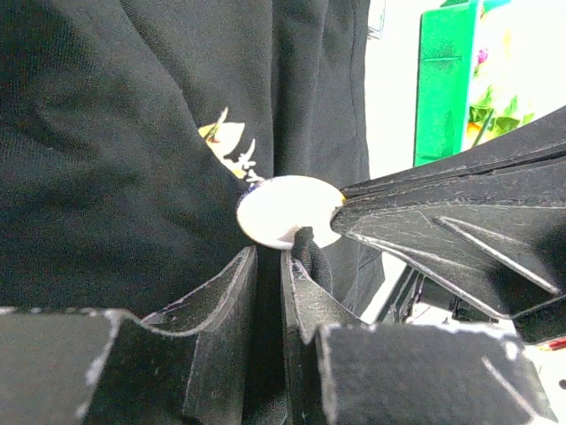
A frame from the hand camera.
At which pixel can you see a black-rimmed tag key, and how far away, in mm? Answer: Not in frame.
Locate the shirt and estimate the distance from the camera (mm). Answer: column 106, row 159, 122 millimetres
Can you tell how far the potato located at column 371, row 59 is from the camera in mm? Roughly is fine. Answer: Not in the image.
